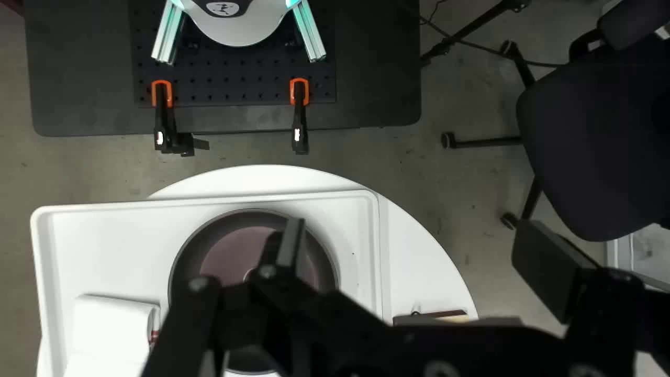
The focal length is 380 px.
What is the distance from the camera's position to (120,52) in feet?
2.027

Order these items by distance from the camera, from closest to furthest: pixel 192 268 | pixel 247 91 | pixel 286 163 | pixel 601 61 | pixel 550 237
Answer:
1. pixel 550 237
2. pixel 247 91
3. pixel 192 268
4. pixel 601 61
5. pixel 286 163

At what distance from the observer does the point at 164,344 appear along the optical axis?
0.085 meters

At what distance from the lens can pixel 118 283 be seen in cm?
74.8

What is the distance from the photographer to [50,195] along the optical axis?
1394 mm

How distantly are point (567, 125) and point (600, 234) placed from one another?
30.5 centimetres

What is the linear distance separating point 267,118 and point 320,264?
11.37 inches

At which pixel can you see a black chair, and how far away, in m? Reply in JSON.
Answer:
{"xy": [597, 126], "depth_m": 0.996}

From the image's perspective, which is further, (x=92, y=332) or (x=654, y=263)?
(x=654, y=263)

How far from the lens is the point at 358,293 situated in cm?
76.5

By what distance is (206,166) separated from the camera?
1.419 metres

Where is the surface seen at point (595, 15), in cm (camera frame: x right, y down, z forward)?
(100.2, -66.4, 147.3)

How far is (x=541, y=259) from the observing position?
14.1cm

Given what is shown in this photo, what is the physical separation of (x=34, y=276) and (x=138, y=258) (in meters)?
0.996

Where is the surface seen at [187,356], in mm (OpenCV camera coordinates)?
(-31, 36, 82)

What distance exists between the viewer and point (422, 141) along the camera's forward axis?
147.6 cm

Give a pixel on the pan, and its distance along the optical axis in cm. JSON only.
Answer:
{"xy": [227, 256], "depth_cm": 74.8}

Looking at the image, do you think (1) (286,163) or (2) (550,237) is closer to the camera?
(2) (550,237)

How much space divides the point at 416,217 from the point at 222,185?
92.1cm
